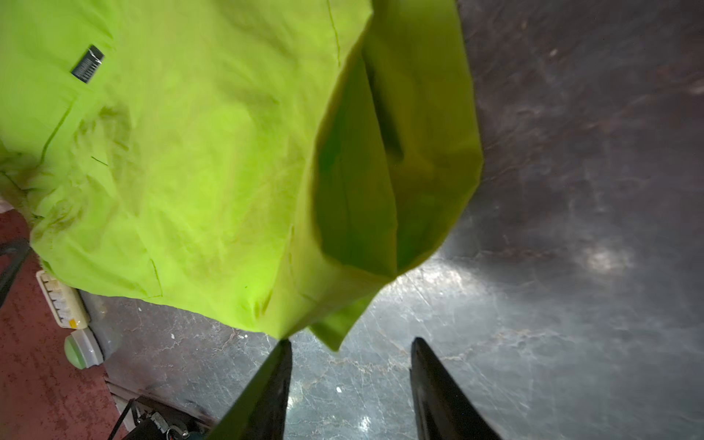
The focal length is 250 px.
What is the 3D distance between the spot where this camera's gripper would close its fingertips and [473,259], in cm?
7.3

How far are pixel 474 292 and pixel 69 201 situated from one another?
406 mm

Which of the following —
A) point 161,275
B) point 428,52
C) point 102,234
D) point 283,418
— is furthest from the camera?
point 102,234

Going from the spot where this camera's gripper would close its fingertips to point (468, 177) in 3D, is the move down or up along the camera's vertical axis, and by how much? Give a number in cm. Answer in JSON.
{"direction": "up", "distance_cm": 6.6}

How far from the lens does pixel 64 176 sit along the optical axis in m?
0.272

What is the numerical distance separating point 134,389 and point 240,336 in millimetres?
435

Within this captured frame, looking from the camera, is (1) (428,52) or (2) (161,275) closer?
(1) (428,52)

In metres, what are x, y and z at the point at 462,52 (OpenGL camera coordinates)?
(0.047, 0.062, -0.102)

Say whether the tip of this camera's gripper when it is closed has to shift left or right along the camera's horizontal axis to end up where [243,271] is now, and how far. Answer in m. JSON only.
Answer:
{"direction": "left", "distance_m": 0.074}

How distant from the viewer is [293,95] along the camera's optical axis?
0.134 metres

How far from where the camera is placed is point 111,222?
0.250m

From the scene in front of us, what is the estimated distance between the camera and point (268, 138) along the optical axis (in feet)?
0.481

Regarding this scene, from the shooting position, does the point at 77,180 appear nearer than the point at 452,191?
No

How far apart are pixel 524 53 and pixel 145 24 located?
0.758ft

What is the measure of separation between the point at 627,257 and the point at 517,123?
63 millimetres

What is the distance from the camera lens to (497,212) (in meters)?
0.110

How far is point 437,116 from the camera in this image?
110 mm

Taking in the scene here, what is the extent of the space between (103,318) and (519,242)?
0.643 m

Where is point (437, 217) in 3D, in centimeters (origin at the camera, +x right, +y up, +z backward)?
(4.1, -0.2, -11.5)

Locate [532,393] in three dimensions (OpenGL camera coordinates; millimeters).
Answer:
(92, -84, -122)

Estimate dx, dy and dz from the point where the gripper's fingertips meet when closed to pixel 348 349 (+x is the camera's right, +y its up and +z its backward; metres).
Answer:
(0.001, -0.040, -0.081)

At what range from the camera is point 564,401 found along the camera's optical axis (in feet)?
0.381

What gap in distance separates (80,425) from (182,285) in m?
0.658

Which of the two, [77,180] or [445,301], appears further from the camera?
[77,180]

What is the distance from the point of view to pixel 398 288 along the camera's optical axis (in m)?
0.144

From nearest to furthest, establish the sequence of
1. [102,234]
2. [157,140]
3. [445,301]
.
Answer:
[445,301]
[157,140]
[102,234]

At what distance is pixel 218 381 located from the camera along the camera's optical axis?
11.33 inches
